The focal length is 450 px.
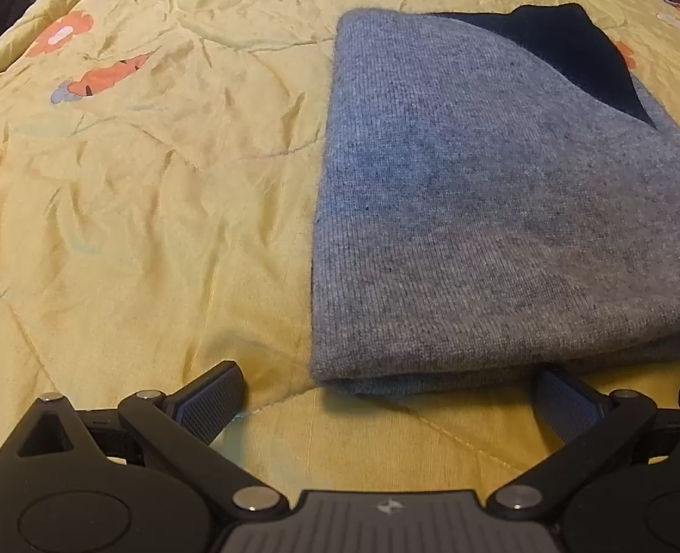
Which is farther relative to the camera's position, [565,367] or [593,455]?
[565,367]

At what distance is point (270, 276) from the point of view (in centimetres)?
17.7

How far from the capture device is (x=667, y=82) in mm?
299

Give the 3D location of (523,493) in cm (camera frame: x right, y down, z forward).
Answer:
(2.8, 3.4, 6.0)

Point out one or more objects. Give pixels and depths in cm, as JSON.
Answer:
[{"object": "grey knitted garment", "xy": [501, 220], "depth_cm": 16.4}, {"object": "yellow quilt", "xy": [126, 161], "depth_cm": 22.6}]

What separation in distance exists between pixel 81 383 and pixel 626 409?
0.572ft

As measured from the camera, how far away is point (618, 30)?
373mm

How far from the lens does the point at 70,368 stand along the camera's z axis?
151 mm

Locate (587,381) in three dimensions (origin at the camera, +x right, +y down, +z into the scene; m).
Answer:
(0.090, 0.040, 0.142)

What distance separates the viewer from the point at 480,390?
14.3cm

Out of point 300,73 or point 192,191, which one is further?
point 300,73

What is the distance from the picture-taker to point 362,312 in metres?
0.138

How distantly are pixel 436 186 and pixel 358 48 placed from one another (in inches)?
3.66

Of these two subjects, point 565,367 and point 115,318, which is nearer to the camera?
point 565,367

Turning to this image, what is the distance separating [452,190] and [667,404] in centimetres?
12.2

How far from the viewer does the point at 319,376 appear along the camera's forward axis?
0.436 ft

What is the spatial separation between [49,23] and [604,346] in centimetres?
64.9

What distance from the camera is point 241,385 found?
0.142m
